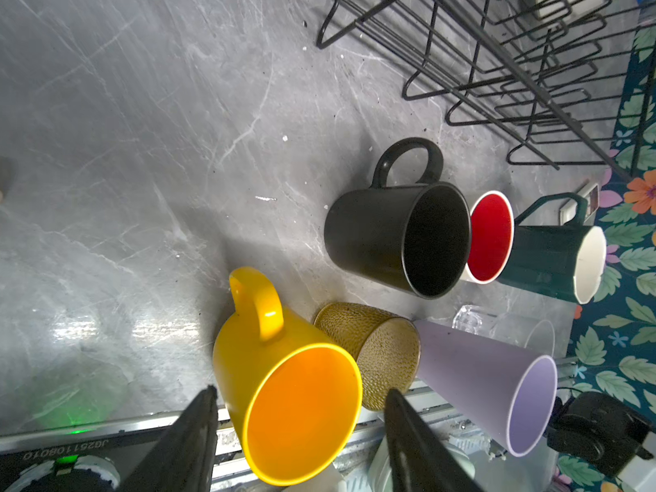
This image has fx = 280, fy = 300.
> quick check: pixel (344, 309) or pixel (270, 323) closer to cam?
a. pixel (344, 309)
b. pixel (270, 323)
b
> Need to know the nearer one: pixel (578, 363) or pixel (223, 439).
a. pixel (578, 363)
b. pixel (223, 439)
b
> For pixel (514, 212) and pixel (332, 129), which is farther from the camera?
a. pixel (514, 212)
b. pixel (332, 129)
a
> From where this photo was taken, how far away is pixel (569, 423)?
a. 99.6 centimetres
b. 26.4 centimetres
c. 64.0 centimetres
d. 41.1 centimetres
d
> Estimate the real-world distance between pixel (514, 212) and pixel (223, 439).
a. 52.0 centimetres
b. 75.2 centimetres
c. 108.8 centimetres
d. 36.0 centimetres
a
